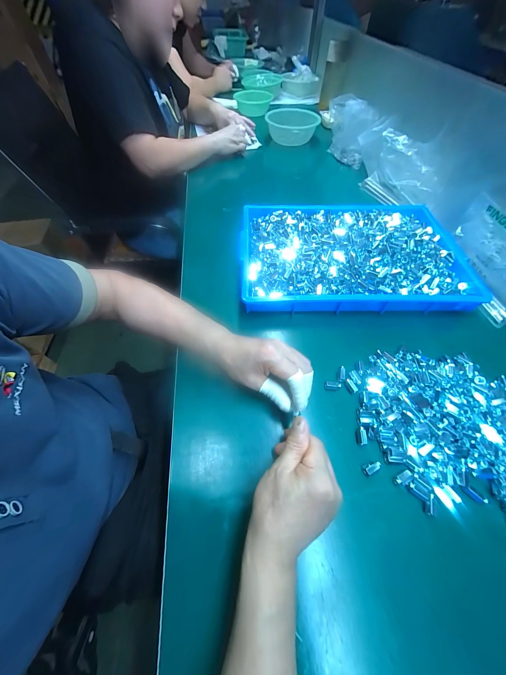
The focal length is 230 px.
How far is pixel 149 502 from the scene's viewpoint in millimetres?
365

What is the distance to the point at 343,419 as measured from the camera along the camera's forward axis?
0.321 metres

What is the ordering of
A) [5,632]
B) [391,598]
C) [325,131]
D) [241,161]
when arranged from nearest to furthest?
[5,632]
[391,598]
[241,161]
[325,131]

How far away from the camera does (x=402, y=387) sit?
32.8cm

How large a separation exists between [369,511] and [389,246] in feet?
1.350

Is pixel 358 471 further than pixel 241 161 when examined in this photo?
No

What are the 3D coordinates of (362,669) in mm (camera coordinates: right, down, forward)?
(99, 300, 206)

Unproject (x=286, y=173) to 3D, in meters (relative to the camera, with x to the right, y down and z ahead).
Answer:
(0.125, -0.607, 0.843)

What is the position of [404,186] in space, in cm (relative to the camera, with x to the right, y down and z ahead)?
(37.2, -37.1, 55.8)

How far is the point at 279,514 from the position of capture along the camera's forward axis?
0.210m

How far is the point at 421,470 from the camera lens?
27.9cm

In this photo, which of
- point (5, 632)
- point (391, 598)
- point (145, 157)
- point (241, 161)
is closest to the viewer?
point (5, 632)

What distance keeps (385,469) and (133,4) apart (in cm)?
114.8

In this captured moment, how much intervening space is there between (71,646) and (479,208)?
0.977 m

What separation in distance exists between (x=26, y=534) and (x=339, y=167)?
101.8 cm

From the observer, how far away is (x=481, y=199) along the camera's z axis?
428mm

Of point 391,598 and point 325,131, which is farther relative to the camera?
point 325,131

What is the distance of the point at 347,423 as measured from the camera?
319mm

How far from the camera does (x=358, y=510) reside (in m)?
0.268

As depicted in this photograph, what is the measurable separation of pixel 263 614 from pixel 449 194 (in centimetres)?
75.8

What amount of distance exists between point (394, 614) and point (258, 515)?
0.569ft

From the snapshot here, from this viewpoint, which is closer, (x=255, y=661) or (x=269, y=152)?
(x=255, y=661)

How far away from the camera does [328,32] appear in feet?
3.117
